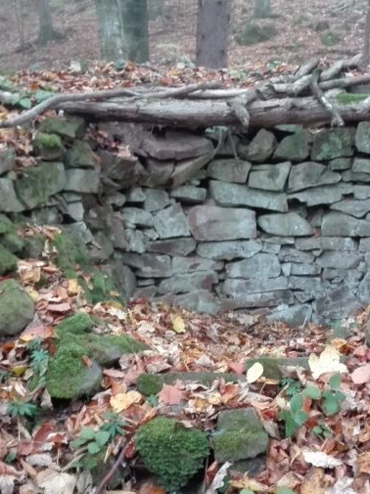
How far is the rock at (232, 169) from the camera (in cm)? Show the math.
Edges: (207, 166), (248, 173)
Real size: about 26.8 cm
Size in the image = sqrt((248 - 207)^2 + (173 - 166)^2) = 42 px
Focal length: about 630 px
Depth = focal length * real size / size in the image = 630 * 26.8 / 42 = 402.0 cm
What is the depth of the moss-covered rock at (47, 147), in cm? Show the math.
Edges: (33, 144), (64, 144)
Real size: about 14.5 cm
Size in the image = 64 - 33 = 31 px
Depth = focal length * real size / size in the image = 630 * 14.5 / 31 = 294.7 cm
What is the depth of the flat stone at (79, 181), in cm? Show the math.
Edges: (65, 181), (100, 181)
Real size: about 16.9 cm
Size in the image = 100 - 65 = 35 px
Depth = focal length * real size / size in the image = 630 * 16.9 / 35 = 304.2 cm
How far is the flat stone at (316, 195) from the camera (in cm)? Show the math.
Edges: (288, 199), (353, 190)
Real size: about 36.8 cm
Size in the image = sqrt((353 - 288)^2 + (199 - 190)^2) = 66 px
Depth = focal length * real size / size in the image = 630 * 36.8 / 66 = 351.3 cm
